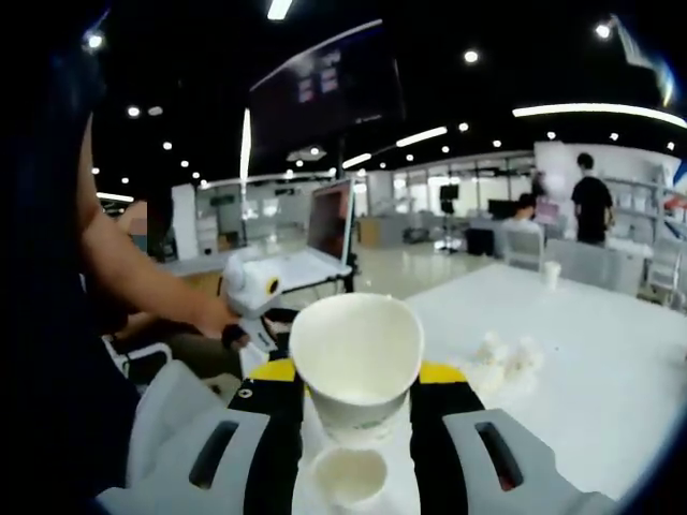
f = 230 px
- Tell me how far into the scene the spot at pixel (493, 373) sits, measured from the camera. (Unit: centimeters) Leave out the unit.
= 30.5
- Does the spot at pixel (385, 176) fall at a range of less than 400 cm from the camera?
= nope
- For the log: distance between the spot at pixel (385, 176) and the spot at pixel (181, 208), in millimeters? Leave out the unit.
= 6045
